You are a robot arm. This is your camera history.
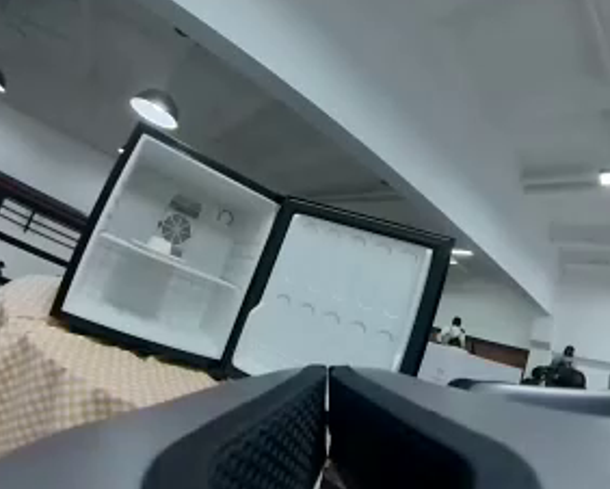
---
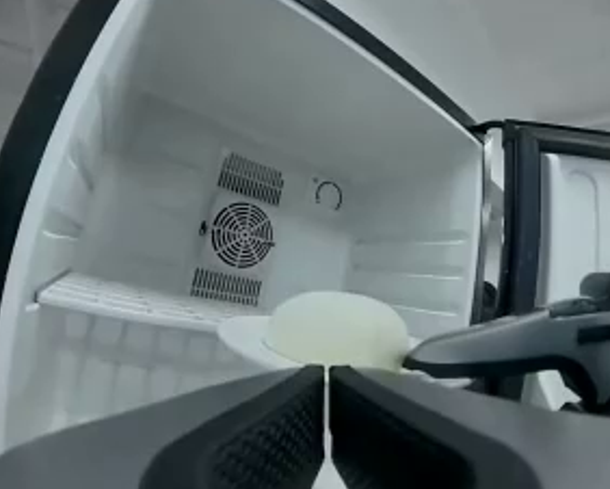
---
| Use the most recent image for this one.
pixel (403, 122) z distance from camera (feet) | 1.1 |
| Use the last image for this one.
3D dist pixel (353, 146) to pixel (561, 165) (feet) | 0.8 |
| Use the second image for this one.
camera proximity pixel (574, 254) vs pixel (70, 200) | pixel (70, 200) |
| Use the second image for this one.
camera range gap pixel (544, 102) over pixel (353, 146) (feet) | 8.5 |
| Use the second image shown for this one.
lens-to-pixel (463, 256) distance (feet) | 1.1 |
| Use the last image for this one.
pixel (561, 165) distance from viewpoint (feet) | 1.0 |
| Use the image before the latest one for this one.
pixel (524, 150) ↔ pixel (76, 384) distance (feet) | 15.2 |
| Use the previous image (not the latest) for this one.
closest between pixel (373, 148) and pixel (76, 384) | pixel (76, 384) |
